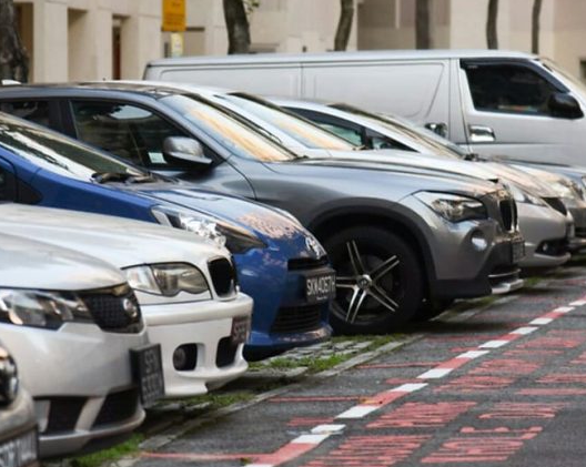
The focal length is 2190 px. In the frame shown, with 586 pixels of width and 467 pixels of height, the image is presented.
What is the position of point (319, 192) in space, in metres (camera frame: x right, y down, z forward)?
(0.17, -0.27, 14.38)

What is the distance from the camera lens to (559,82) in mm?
22818

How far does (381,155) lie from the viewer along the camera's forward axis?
16090mm

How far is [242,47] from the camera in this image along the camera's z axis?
95.4ft

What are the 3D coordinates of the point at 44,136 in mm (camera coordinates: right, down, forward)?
(-1366, -532, 12040)

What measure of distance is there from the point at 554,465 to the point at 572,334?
5.86m

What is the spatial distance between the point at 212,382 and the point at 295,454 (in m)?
0.74

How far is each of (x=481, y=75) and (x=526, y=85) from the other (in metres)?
0.56

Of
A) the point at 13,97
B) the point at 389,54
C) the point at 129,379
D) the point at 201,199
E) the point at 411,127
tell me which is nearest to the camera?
the point at 129,379

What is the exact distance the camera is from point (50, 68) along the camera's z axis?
1392 inches

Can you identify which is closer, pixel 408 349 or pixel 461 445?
pixel 461 445

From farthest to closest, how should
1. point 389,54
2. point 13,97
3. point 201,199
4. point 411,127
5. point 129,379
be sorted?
point 389,54 → point 411,127 → point 13,97 → point 201,199 → point 129,379

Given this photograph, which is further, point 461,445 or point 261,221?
point 261,221

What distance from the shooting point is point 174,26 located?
2485cm

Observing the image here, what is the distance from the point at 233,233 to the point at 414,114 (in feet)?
37.2

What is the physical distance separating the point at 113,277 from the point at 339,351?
5569mm

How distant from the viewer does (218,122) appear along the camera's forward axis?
552 inches

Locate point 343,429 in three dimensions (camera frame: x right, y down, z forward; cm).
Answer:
(24, 92, 1023)

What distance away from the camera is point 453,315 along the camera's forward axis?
54.0ft

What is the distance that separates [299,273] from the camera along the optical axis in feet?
38.4

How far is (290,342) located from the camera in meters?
11.6

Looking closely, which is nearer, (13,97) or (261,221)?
(261,221)

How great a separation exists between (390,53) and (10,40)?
4.25m
